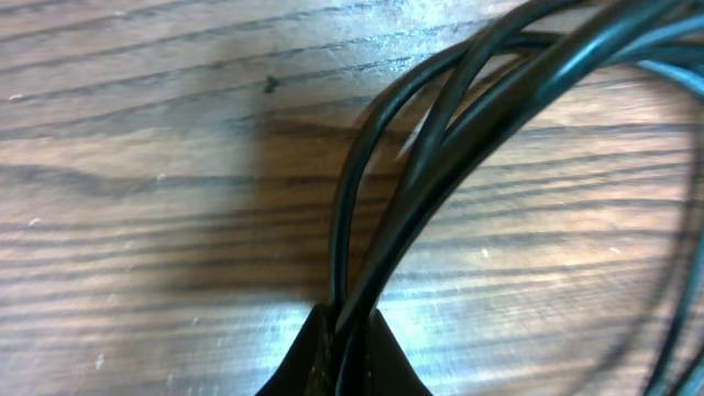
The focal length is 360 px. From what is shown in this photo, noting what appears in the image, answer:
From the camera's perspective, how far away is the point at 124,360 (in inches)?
4.07

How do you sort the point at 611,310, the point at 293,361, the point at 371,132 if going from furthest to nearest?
the point at 611,310
the point at 371,132
the point at 293,361

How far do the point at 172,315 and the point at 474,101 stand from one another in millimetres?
101

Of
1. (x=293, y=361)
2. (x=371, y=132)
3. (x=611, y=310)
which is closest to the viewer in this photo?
(x=293, y=361)

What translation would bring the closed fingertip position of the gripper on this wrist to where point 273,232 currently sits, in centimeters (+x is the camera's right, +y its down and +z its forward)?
(-2.1, -2.4, 0.2)

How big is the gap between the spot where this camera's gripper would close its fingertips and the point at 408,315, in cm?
2.1

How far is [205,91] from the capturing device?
8.7 cm

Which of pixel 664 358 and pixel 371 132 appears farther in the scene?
pixel 664 358

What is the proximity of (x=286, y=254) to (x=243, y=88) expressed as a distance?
4.5cm

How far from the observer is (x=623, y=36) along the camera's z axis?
0.083 m

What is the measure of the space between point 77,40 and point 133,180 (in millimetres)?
35

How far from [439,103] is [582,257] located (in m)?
0.065

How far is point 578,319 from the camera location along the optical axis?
11.1 cm

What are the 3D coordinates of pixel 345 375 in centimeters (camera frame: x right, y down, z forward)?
(-0.2, 4.5, 9.1)

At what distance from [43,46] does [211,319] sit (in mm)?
79

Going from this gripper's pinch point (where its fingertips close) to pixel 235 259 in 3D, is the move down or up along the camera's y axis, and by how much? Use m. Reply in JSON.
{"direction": "up", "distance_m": 0.017}

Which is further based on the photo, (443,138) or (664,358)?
(664,358)

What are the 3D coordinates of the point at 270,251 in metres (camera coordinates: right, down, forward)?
(-0.023, 0.015, 0.099)

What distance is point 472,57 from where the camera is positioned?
8.6 cm

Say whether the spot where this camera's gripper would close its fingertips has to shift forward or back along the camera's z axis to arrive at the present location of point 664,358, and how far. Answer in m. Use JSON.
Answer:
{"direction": "forward", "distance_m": 0.022}

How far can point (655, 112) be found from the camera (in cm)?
9.7

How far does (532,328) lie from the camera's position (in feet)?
0.364

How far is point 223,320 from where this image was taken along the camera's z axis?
0.103m

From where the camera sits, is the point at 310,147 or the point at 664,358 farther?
the point at 664,358

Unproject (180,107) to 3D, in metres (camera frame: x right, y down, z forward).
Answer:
(-0.043, -0.023, 0.088)

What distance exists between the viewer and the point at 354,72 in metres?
0.089
